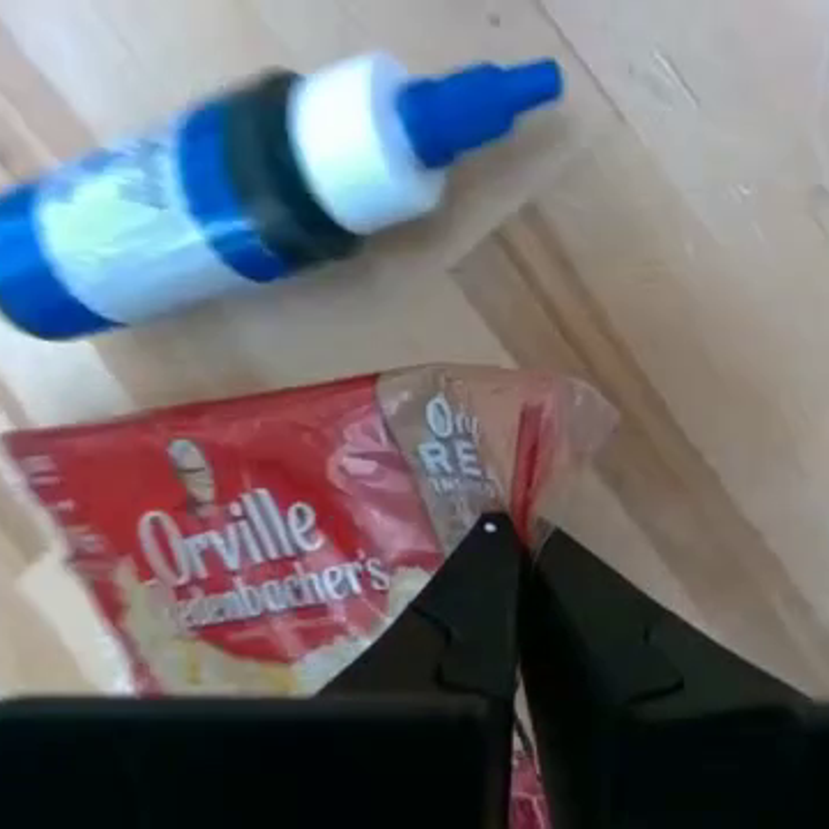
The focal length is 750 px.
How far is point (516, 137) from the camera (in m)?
0.142
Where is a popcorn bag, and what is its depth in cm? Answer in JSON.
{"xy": [263, 514], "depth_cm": 14.6}
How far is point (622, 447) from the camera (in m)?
0.154
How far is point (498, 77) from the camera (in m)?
0.118
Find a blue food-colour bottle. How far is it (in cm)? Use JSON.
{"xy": [238, 196], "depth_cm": 12.5}
